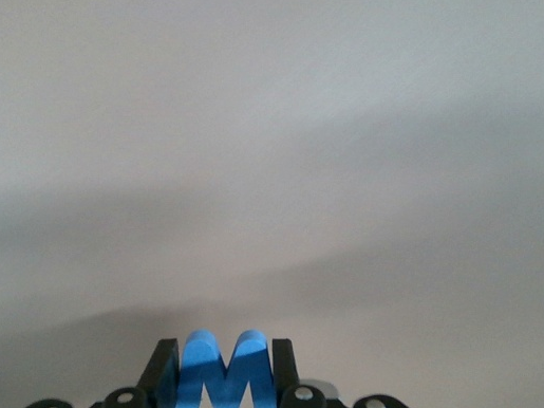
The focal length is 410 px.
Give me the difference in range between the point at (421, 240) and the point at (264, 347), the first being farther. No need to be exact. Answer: Looks like 11 centimetres.
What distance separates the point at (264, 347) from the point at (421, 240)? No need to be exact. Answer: Just about 15 centimetres.
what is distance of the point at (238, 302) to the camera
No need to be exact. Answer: About 23 centimetres.
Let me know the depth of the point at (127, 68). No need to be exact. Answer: Roughly 21 centimetres.
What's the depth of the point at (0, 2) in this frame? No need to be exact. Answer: Depth: 19 centimetres.
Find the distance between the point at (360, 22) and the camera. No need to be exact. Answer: About 23 centimetres.
